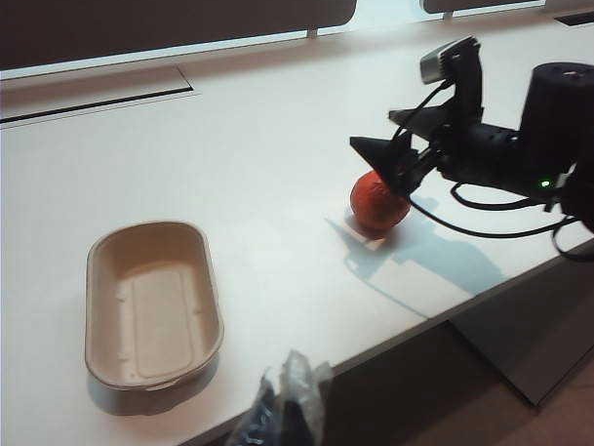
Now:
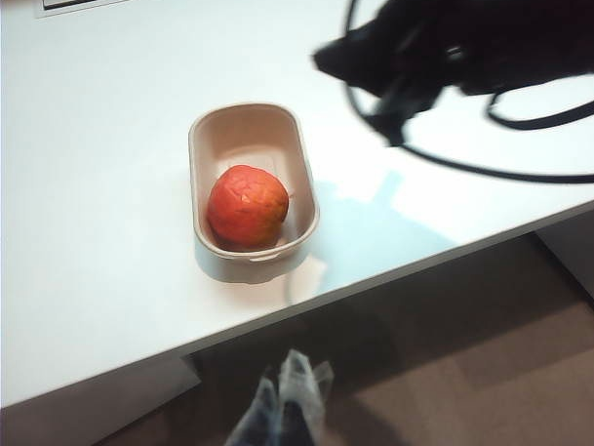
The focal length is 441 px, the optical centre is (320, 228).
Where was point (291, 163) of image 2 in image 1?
[198, 279]
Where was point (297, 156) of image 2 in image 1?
[204, 273]
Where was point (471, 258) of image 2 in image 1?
[394, 348]
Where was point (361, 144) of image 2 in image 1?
[268, 255]
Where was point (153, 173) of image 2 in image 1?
[47, 297]
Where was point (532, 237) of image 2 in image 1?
[447, 325]
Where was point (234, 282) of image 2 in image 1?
[131, 415]
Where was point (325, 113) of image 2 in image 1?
[233, 226]
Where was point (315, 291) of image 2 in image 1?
[222, 415]
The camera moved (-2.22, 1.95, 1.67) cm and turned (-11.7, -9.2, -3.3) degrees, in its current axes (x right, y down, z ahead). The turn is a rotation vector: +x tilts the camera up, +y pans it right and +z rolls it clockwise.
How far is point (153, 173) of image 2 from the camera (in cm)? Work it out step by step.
In image 1: (47, 297)
Lens distortion: small
Corrected for the turn = (47, 297) rotated by (11.7, 9.2, 3.3) degrees = (138, 192)
Disparity in y = 192 − 173 = 19 px
Pixels from centre = 192 − 228 = -36 px
Depth = (focal length × move down − pixels from centre × move ahead) ÷ disparity = (441 × 1.95 − (-36) × 1.67) ÷ 19 = (859.95 − (-60.12)) ÷ 19 = 920.07 ÷ 19 = 48.4 cm
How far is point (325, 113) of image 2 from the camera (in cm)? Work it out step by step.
In image 1: (233, 226)
Lens distortion: small
Corrected for the turn = (233, 226) rotated by (11.7, 9.2, 3.3) degrees = (307, 132)
Disparity in y = 132 − 113 = 19 px
Pixels from centre = 132 − 228 = -96 px
Depth = (focal length × move down − pixels from centre × move ahead) ÷ disparity = (441 × 1.95 − (-96) × 1.67) ÷ 19 = (859.95 − (-160.32)) ÷ 19 = 1020.27 ÷ 19 = 53.7 cm
